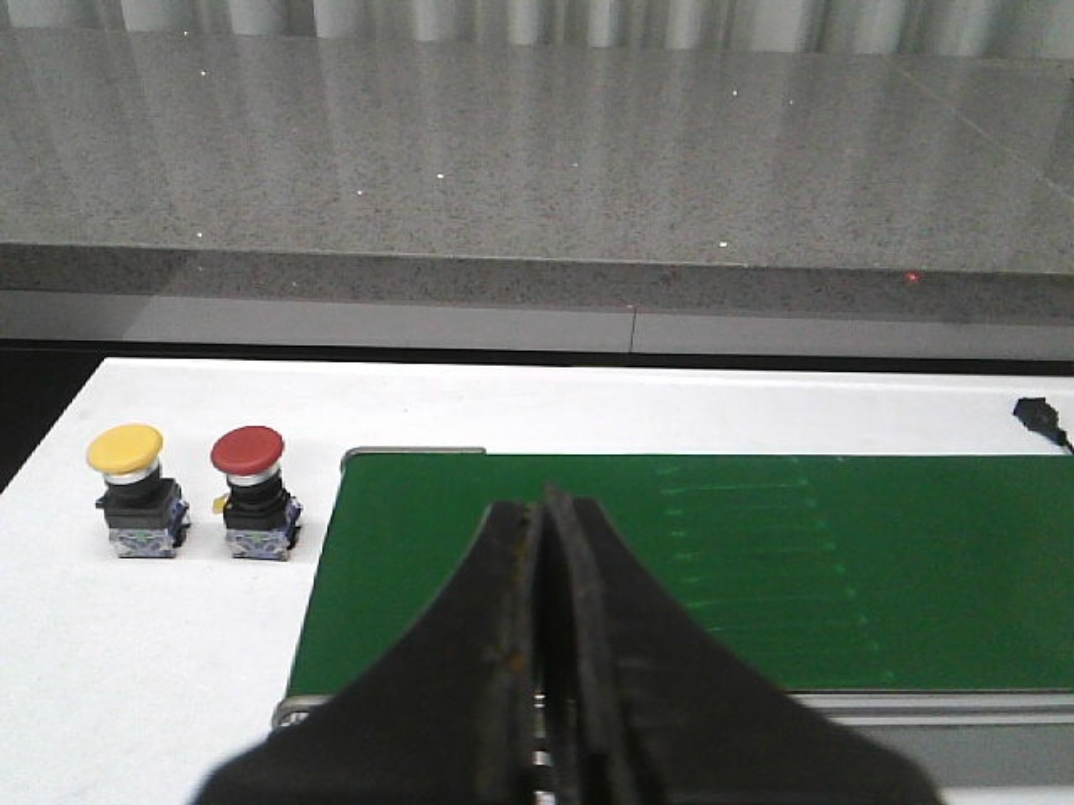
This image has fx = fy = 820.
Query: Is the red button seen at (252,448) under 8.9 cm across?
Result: yes
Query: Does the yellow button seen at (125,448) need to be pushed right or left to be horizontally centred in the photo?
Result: right
